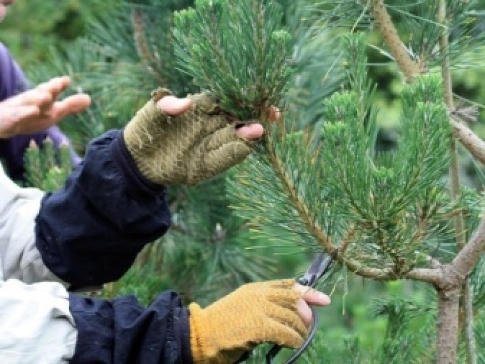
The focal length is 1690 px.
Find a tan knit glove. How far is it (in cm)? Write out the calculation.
Pixel: (183, 142)
Endpoints: (124, 139), (250, 144)
Apparent span = √((250 − 124)² + (144 − 139)²) = 126 px
True span ≈ 13.8 cm
Distance = focal length × true span / apparent span = 1690 × 13.8 / 126 = 185.1 cm
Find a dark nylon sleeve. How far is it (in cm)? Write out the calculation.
Pixel: (100, 216)
Endpoints: (64, 280), (132, 160)
Apparent span = √((132 − 64)² + (280 − 160)²) = 138 px
True span ≈ 16.9 cm
Distance = focal length × true span / apparent span = 1690 × 16.9 / 138 = 207.0 cm
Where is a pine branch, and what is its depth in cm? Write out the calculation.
Pixel: (298, 200)
Endpoints: (265, 140), (328, 251)
Apparent span = √((328 − 265)² + (251 − 140)²) = 128 px
True span ≈ 13.7 cm
Distance = focal length × true span / apparent span = 1690 × 13.7 / 128 = 180.9 cm
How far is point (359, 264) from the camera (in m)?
1.812
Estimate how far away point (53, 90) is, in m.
2.296
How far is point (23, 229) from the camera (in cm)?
221.5
